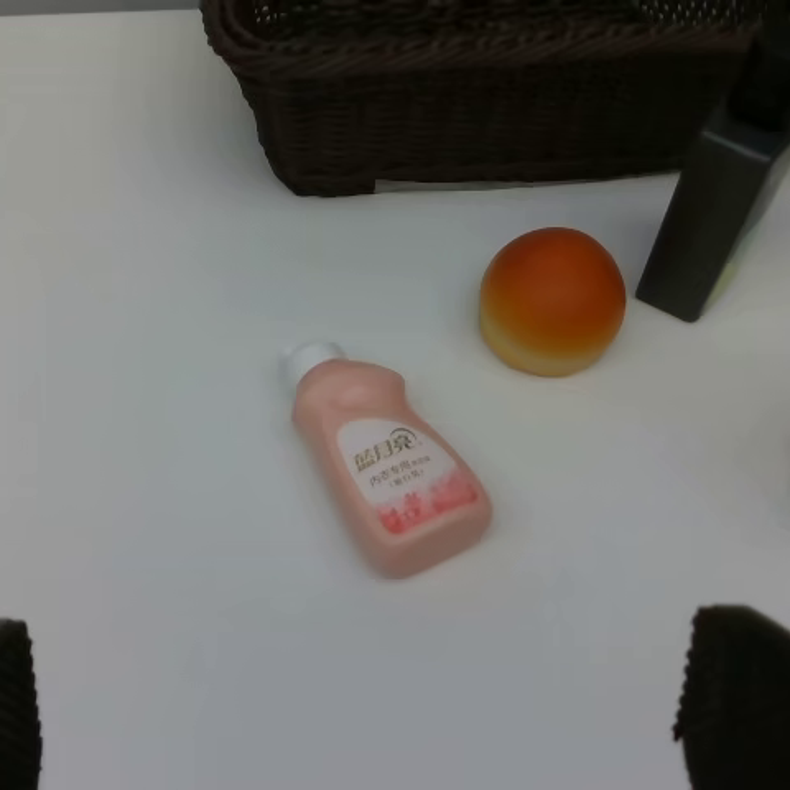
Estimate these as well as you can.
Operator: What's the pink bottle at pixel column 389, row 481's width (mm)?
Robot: 50 mm
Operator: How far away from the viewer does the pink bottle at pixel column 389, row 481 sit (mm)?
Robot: 407 mm
